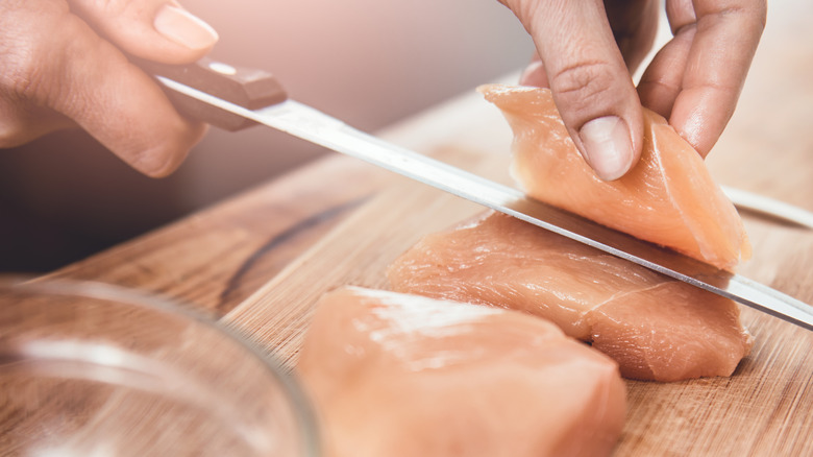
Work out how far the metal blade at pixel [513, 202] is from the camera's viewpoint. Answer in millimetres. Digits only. 234
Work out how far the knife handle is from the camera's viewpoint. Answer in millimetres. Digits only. 238
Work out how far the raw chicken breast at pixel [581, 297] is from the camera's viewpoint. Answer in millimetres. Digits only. 218
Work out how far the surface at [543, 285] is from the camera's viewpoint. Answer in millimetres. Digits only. 221
